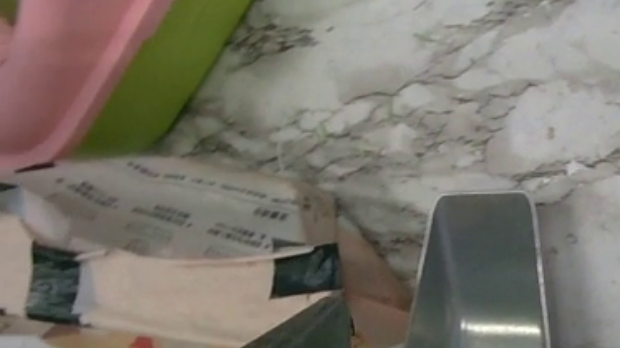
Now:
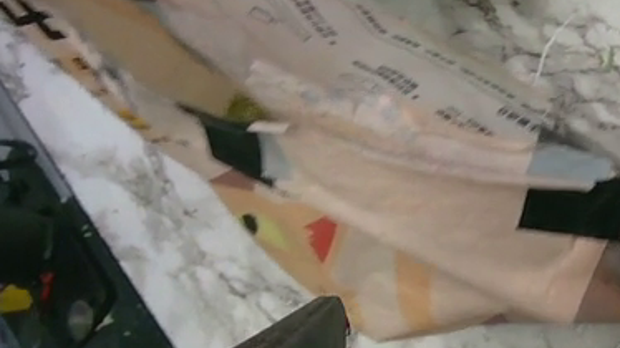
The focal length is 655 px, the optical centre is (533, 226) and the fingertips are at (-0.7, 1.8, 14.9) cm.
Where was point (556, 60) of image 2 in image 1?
[289, 154]
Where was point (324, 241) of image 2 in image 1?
out of view
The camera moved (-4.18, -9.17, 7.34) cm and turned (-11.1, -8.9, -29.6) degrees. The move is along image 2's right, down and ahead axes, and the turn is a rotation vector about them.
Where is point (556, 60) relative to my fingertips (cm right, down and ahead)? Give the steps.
Match in image 1: (289, 154)
Lens distortion: small
With the camera's turn undone = (289, 154) rotated by (11.1, 8.9, 29.6) degrees = (485, -58)
Disparity in y = -58 − 60 = -118 px
Pixels from centre = -58 − 226 = -284 px
Depth = (focal length × move down − pixels from centre × move ahead) ÷ disparity = (655 × (-9.17) − (-284) × 7.34) ÷ (-118) = (-6006.35 − (-2084.56)) ÷ (-118) = -3921.79 ÷ (-118) = 33.2 cm
Right of the camera = (x − centre x) × depth ÷ focal length = (556 − 533) × 33.2 ÷ 655 = 1.2 cm
Down from the camera = (y − centre y) × depth ÷ focal length = (60 − 226) × 33.2 ÷ 655 = -8.4 cm
From the fingertips = (right, down, depth) − fingertips = (1.2, -8.4, 33.2) − (-0.7, 1.8, 14.9) = (1.9, -10.2, 18.3) cm
Between the fingers? no
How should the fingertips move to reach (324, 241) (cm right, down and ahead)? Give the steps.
Match in image 1: out of view, so can't triangulate
Estimated depth ≈ 22.3 cm
Right of the camera = (x − centre x) × depth ÷ focal length = (324 − 533) × 22.3 ÷ 655 = -7.1 cm
Down from the camera = (y − centre y) × depth ÷ focal length = (241 − 226) × 22.3 ÷ 655 = 0.5 cm
From the fingertips = (right, down, depth) − fingertips = (-7.1, 0.5, 22.3) − (-0.7, 1.8, 14.9) = (-6.4, -1.3, 7.4) cm
Between the fingers? no
